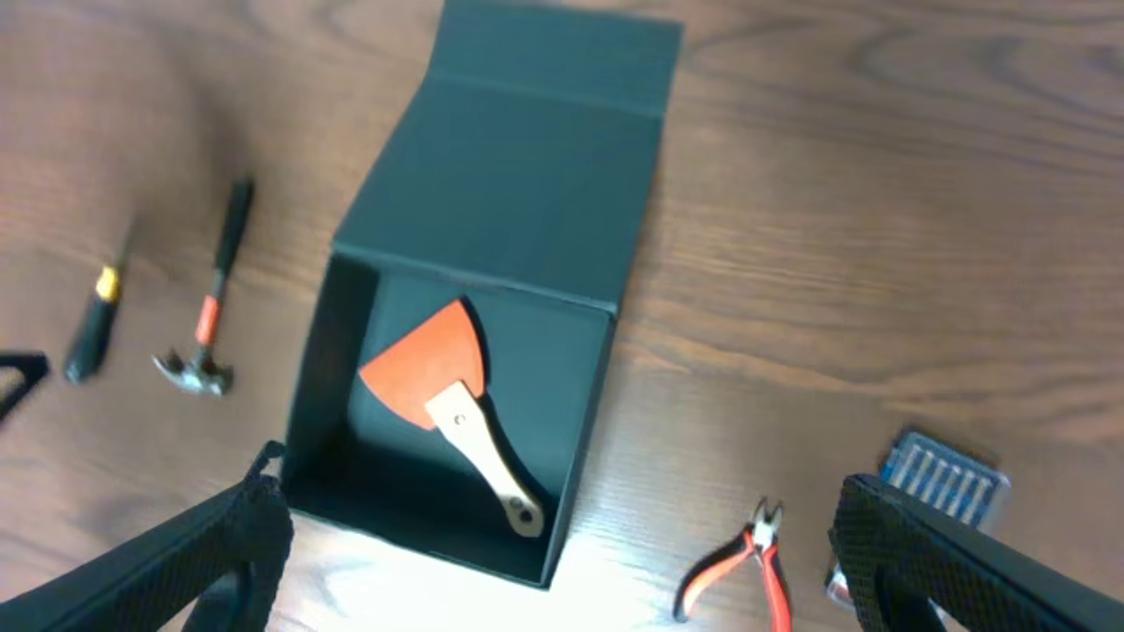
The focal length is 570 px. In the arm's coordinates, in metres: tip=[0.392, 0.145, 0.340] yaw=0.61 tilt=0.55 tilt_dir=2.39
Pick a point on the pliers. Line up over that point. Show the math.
Pliers: pixel (756, 541)
Where the gripper would land: (616, 409)
Offset right in the image ≈ 0.101 m
Offset up in the image ≈ -0.094 m
Image right, in the arm's axes = (cos(yaw), sin(yaw)) = (cos(0.61), sin(0.61)) = (0.820, 0.573)
Image up, in the arm's axes = (-sin(yaw), cos(yaw)) = (-0.573, 0.820)
Move = offset right · image right + offset up · image up = 0.101 · (0.820, 0.573) + (-0.094) · (-0.573, 0.820) = (0.137, -0.019) m
Target = tip + move = (0.392, 0.145) + (0.137, -0.019) = (0.529, 0.126) m
Length of the move = √(0.137² + (-0.019)²) = 0.138 m
Lined up before moving (within 0.02 m)? 0.138 ≥ 0.02, so no
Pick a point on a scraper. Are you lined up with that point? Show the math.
Scraper: pixel (424, 376)
Where the gripper would land: (616, 409)
Offset right in the image ≈ -0.147 m
Offset up in the image ≈ 0.023 m
Image right, in the arm's axes = (cos(yaw), sin(yaw)) = (cos(0.61), sin(0.61)) = (0.820, 0.573)
Image up, in the arm's axes = (-sin(yaw), cos(yaw)) = (-0.573, 0.820)
Move = offset right · image right + offset up · image up = -0.147 · (0.820, 0.573) + 0.023 · (-0.573, 0.820) = (-0.134, -0.065) m
Target = tip + move = (0.392, 0.145) + (-0.134, -0.065) = (0.258, 0.080) m
Length of the move = √((-0.134)² + (-0.065)²) = 0.149 m
Lined up (within 0.02 m)? 0.149 ≥ 0.02, so no
